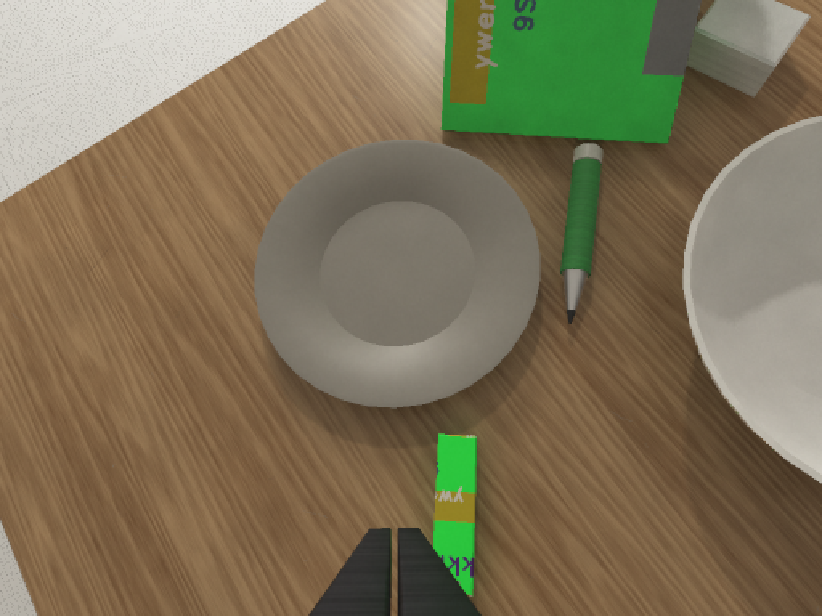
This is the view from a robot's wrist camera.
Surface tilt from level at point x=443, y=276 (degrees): 0
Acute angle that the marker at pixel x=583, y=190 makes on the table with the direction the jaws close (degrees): 79
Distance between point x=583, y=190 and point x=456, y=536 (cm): 19.1
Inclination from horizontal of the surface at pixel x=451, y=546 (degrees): 0
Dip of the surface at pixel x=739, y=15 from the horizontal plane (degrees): 0
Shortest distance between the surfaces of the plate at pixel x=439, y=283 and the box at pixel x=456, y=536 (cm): 1.6
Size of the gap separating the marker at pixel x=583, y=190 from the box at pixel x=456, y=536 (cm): 7.5
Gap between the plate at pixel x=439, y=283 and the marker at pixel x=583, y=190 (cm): 1.2
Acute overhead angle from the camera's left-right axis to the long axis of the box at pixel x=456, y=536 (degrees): 86
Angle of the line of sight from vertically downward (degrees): 19
